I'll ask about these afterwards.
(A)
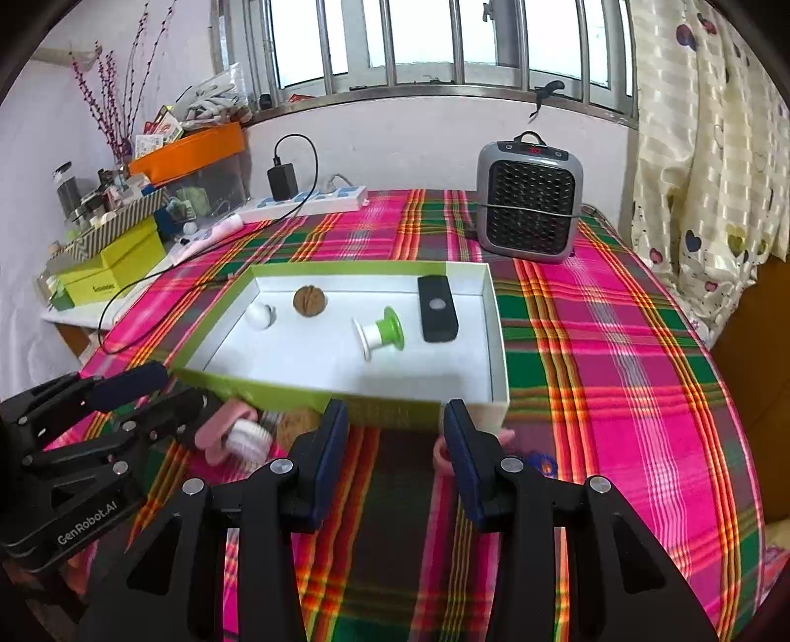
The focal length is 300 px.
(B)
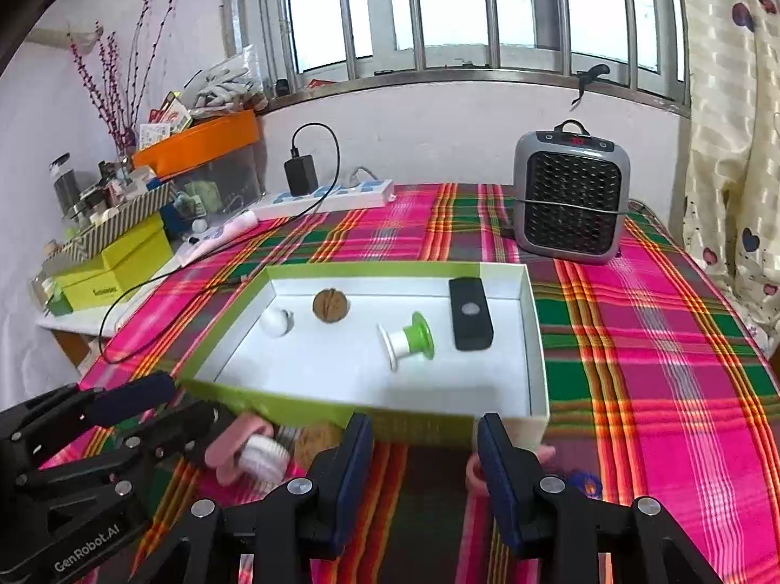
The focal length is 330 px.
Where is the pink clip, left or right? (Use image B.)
Left.

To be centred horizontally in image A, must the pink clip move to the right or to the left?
Right.

